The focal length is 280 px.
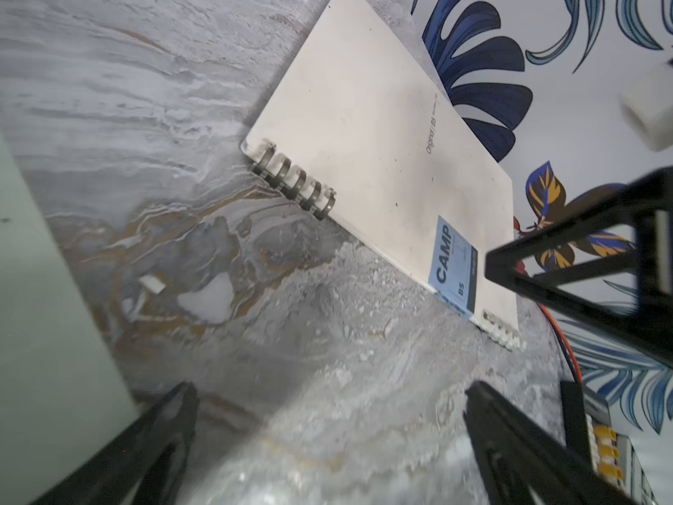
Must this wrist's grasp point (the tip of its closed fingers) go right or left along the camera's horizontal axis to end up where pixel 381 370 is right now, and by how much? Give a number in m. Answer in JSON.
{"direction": "right", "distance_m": 0.025}

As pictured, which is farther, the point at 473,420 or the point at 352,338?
the point at 352,338

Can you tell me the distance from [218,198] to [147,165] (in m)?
0.029

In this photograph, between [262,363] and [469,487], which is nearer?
[262,363]

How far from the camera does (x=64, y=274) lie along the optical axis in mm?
92

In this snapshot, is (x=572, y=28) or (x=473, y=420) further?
(x=572, y=28)

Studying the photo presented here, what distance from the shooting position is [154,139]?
0.116 m

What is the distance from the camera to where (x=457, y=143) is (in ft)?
0.894

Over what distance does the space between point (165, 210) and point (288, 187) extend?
2.24 inches

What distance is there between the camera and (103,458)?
66 millimetres

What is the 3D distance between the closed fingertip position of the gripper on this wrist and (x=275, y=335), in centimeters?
4.4

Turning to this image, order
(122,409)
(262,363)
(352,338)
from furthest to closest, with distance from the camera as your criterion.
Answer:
(352,338) → (262,363) → (122,409)

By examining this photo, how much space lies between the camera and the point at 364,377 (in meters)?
0.152

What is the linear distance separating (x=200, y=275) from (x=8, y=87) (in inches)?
3.37

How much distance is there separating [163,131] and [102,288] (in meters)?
0.064

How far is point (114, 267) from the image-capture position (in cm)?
10.0

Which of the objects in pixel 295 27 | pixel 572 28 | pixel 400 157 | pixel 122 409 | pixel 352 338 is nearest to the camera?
pixel 122 409

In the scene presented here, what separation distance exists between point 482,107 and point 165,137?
14.19 inches

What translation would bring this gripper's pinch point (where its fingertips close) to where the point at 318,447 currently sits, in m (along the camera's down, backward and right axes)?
(0.035, -0.032, -0.008)

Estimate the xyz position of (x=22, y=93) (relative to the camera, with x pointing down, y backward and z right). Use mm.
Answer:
(-51, -94, -109)

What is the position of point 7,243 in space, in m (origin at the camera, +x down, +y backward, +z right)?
(-0.002, -0.086, -0.101)

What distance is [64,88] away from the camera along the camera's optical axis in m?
0.102

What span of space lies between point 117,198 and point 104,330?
0.044m

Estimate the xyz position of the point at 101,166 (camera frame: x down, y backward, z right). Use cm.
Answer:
(-3.0, -10.4, -8.8)

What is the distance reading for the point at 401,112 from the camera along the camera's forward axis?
0.225 m

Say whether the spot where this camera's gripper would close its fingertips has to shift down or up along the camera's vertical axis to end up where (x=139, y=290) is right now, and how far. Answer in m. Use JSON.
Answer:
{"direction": "up", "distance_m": 0.033}

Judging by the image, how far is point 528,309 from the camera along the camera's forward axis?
0.930ft
